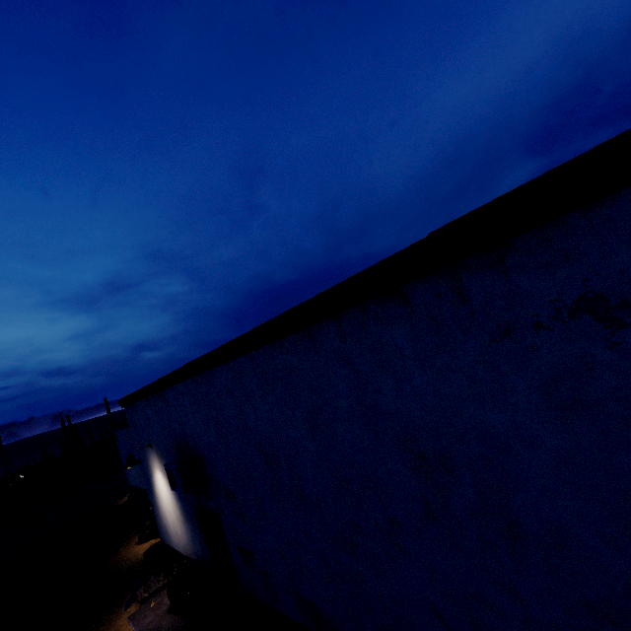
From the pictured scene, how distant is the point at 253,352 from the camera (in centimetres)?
436

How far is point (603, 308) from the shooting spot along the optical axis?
1833 mm

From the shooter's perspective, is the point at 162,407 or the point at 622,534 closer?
the point at 622,534

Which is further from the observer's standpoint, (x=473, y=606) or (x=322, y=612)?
(x=322, y=612)

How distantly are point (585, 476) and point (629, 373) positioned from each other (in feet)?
2.43

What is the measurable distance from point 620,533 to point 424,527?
57.0 inches

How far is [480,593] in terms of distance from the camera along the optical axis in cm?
265

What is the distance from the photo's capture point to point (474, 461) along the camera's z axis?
98.3 inches

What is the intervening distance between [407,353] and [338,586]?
330 cm

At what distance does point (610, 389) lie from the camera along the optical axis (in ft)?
6.14

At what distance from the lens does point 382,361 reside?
116 inches

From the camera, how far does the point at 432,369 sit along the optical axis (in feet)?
8.57

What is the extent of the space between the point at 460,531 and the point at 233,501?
418 cm

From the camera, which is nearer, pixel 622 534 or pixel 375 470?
pixel 622 534

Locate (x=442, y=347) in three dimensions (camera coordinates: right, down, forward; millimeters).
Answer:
(1015, 257, 2527)

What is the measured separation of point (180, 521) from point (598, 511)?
8482mm

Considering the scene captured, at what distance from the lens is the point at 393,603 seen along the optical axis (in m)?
3.34

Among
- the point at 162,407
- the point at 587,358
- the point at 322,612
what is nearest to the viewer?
the point at 587,358

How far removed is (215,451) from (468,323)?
16.6 feet

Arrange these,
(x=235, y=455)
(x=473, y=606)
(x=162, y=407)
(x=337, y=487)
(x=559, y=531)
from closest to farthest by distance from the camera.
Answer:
1. (x=559, y=531)
2. (x=473, y=606)
3. (x=337, y=487)
4. (x=235, y=455)
5. (x=162, y=407)

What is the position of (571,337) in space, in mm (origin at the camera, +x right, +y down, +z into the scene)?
(1587, 138, 1957)

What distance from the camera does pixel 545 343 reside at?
6.73 feet

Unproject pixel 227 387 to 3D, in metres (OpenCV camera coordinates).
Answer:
(-1.41, 1.15, 5.03)
